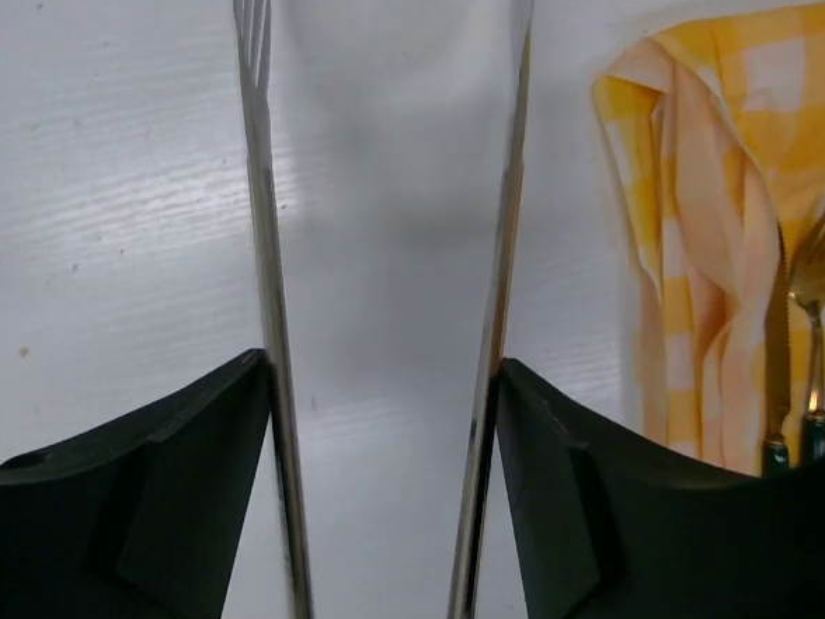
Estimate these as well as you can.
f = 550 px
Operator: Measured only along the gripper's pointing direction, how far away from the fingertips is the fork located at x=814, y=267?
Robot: about 87 millimeters
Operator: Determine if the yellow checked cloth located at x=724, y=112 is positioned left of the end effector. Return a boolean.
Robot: false
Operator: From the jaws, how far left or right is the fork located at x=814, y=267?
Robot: 190 millimeters to the right
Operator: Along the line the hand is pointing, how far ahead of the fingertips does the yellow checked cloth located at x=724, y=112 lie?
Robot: about 98 millimeters
